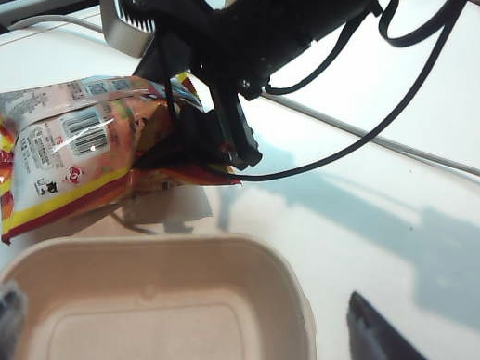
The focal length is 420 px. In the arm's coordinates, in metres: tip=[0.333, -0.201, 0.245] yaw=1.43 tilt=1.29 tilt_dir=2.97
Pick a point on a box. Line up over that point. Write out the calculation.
Box: at (160, 295)
Spot straight below the gripper: below the picture
Error right in the picture ≈ -0.011 m
Error up in the picture ≈ 0.088 m
Picture right, in the arm's axes = (cos(yaw), sin(yaw)) = (cos(1.43), sin(1.43)) = (0.140, 0.990)
Picture up, in the arm's axes = (-sin(yaw), cos(yaw)) = (-0.990, 0.140)
Move = error right × picture right + error up × picture up = -0.011 × (0.140, 0.990) + 0.088 × (-0.990, 0.140) = (-0.089, 0.001) m
Target = tip + move = (0.333, -0.201) + (-0.089, 0.001) = (0.244, -0.200) m
Distance to move = √((-0.089)² + 0.001²) = 0.089 m
Lined up already (within 0.02 m)? 0.089 ≥ 0.02, so no
